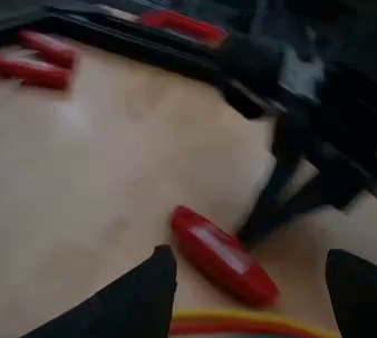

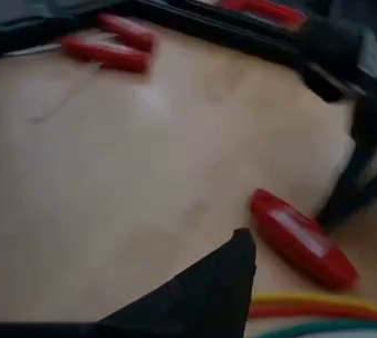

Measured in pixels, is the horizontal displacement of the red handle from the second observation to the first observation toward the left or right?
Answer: left
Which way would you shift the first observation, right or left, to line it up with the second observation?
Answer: right
